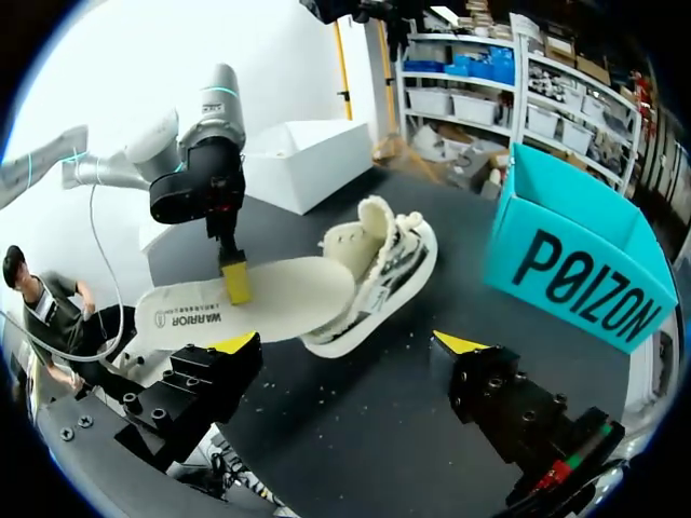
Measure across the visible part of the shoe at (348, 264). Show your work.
Physical span ≈ 13.3 cm
Endpoints: (324, 237), (392, 313)
Span in pixels = √((392 − 324)² + (313 − 237)²) = 102 px
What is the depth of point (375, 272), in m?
0.233
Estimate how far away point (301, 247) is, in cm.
42.5
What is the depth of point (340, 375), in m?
0.249
